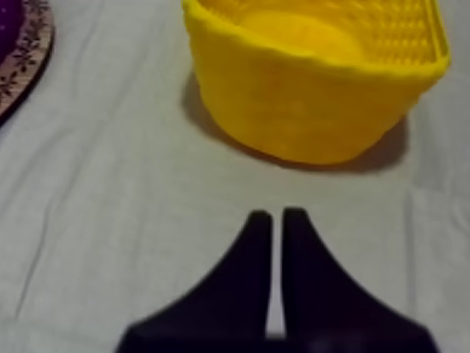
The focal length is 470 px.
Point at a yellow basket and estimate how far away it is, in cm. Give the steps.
Pixel: (280, 81)
Endpoints: (185, 0), (433, 83)
Span in pixels = √((433 - 185)² + (83 - 0)²) = 262 px
Real span ≈ 16.4 cm
Distance from the camera = focal length × real span / span in pixels = 470 × 16.4 / 262 = 29.4 cm
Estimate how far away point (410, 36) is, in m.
0.39
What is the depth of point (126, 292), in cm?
25.2
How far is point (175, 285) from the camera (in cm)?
26.3
